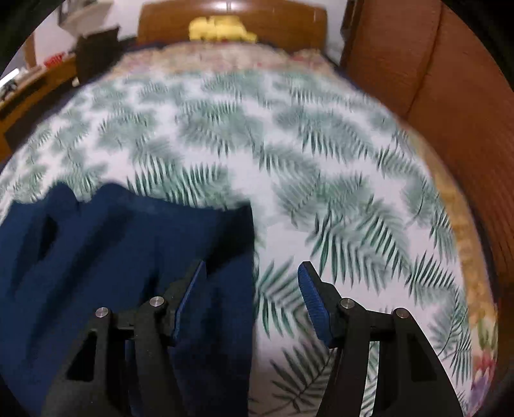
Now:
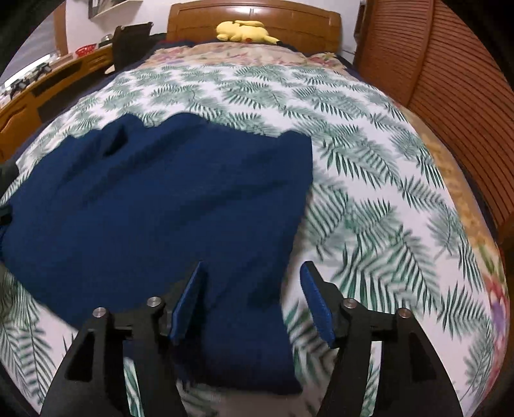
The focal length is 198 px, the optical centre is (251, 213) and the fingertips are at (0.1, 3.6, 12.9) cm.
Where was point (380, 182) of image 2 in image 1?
[386, 279]
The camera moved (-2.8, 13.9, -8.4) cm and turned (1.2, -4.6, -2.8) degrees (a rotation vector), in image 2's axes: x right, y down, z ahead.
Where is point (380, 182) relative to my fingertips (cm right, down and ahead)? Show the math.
Same point in image 1: (386, 279)
Lens distortion: too large to triangulate
Depth ~ 25.5 cm
Right of the camera ~ 19.9 cm
Down from the camera ~ -4.6 cm
From the fingertips = (right, down, depth) - fingertips = (19.9, -4.6, 25.5) - (0.1, 3.6, 12.9) = (19.8, -8.2, 12.6) cm
Between the fingers? no
